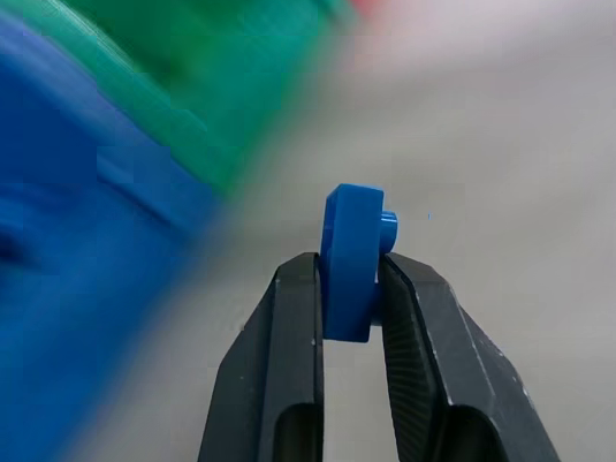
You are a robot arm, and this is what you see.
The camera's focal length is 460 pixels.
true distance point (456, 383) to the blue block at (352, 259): 3.5 cm
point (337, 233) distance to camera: 9.0 cm
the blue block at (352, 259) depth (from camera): 9.0 cm
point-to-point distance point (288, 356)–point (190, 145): 9.1 cm
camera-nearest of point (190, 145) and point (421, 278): point (421, 278)
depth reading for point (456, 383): 6.0 cm
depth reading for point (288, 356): 6.5 cm
